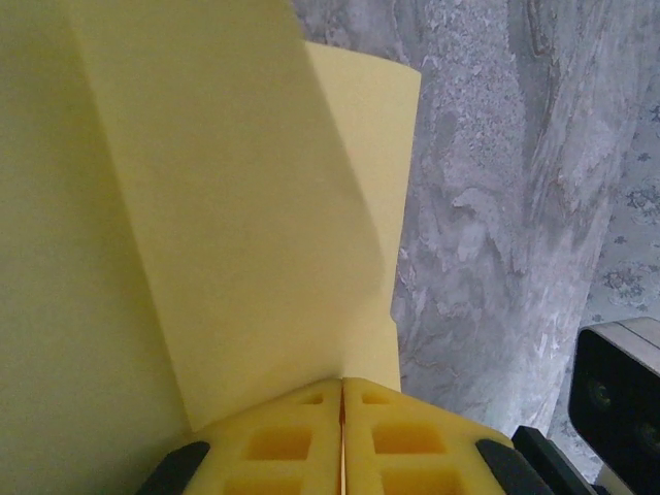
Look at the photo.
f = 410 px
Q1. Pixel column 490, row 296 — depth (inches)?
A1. 7.2 in

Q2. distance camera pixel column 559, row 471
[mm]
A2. 143 mm

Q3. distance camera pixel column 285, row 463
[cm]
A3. 5.8 cm

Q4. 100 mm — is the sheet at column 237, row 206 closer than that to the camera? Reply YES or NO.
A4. YES

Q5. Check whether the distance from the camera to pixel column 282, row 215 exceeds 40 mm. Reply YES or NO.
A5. YES

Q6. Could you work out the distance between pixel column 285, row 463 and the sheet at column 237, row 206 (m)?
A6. 0.038 m

